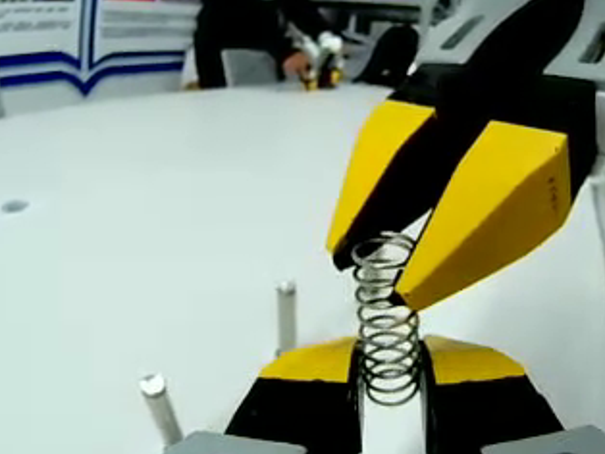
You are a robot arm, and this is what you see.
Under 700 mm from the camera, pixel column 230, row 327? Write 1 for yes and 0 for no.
1

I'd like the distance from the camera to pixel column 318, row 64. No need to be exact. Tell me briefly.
1419 mm.

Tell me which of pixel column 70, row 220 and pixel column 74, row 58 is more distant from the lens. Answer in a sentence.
Pixel column 74, row 58 is farther.

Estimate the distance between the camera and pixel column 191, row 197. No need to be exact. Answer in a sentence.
It's 499 mm away.

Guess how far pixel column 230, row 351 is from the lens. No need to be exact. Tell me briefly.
270 mm from the camera.

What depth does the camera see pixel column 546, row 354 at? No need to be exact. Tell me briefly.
256 mm.

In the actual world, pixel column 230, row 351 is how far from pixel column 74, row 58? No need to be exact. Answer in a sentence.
They're about 2293 mm apart.

